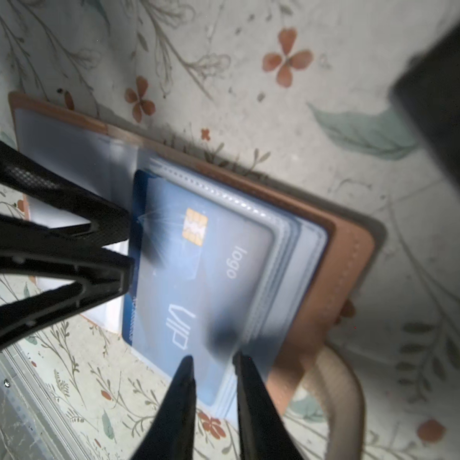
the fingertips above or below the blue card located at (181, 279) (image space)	Below.
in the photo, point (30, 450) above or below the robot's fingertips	Below.
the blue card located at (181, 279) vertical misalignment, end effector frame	Up by 2.7 centimeters.
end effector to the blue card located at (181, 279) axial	1.6 centimeters.
